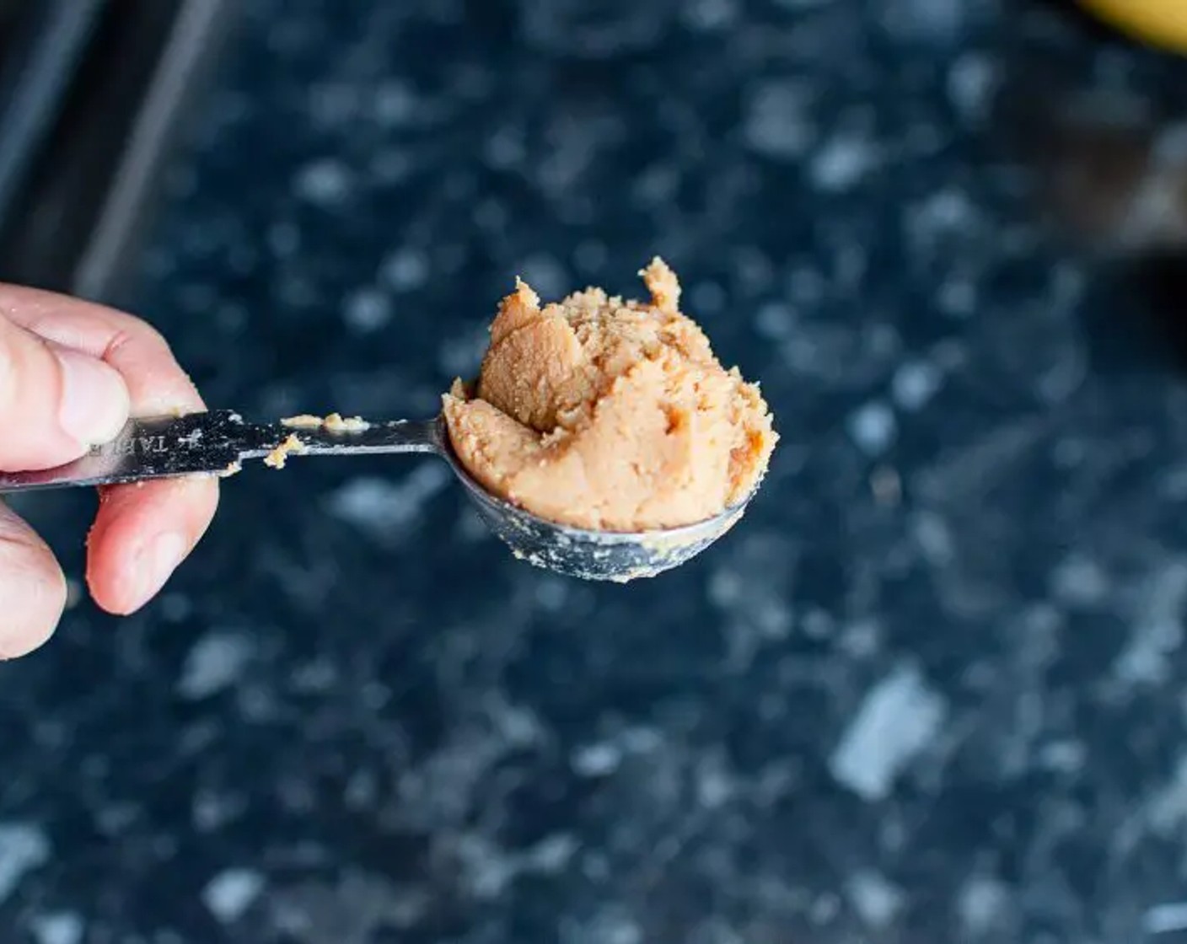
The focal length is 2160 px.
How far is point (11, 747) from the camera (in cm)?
38.1
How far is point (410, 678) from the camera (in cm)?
39.5
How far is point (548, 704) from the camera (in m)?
0.39
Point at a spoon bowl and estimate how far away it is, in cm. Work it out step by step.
Location: (584, 542)
Edge pixels: (437, 452), (698, 554)
Apparent span = √((698 − 437)² + (554 − 452)²) = 280 px
True span ≈ 3.9 cm
Depth = focal length × true span / apparent span = 2160 × 3.9 / 280 = 30.1 cm
